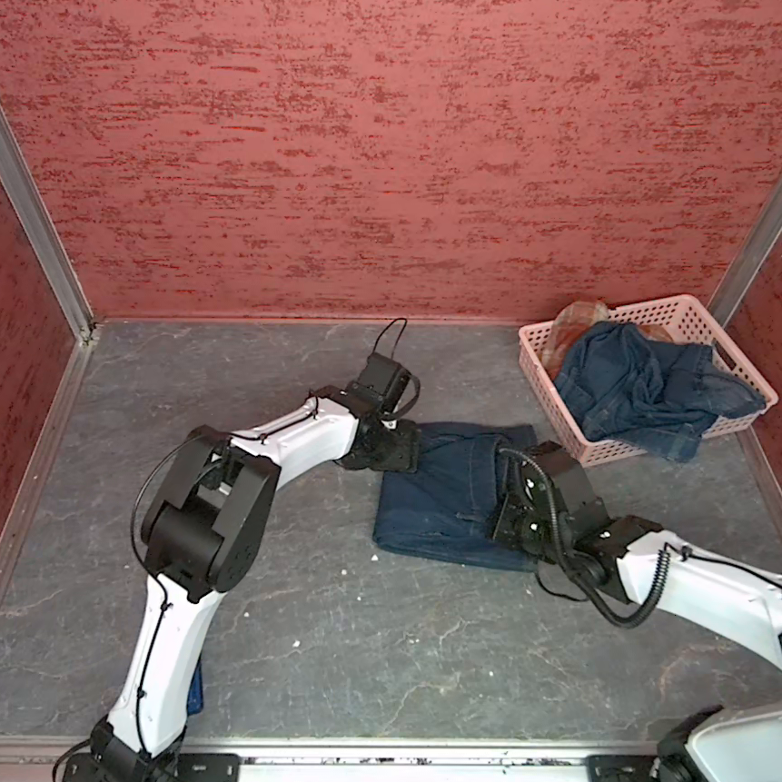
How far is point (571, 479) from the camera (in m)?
0.704
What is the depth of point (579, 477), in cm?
70.8
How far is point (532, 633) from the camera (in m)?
0.877
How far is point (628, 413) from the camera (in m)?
1.023
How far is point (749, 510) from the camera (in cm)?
100.6
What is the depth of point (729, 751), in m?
0.604
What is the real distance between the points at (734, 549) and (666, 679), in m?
0.242
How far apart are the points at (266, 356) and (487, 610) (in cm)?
58.3
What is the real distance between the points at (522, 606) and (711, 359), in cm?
56.0
